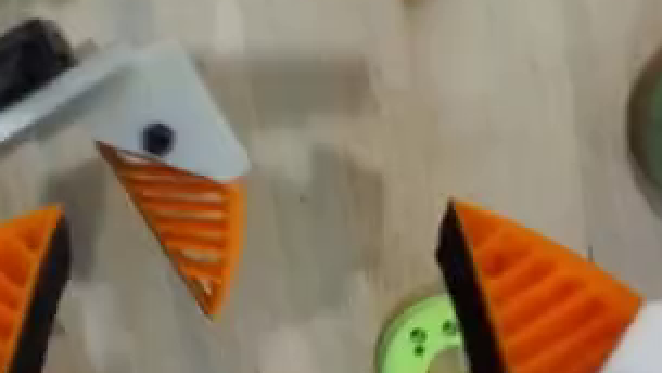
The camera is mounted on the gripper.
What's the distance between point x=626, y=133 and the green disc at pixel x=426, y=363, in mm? Approximately 179 millimeters
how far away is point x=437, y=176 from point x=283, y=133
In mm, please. Approximately 94 millimeters
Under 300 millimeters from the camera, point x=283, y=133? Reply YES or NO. NO
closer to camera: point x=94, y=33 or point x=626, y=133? Point x=94, y=33
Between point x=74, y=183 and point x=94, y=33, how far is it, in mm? Approximately 83 millimeters
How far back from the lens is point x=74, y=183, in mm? Approximately 427 millimeters
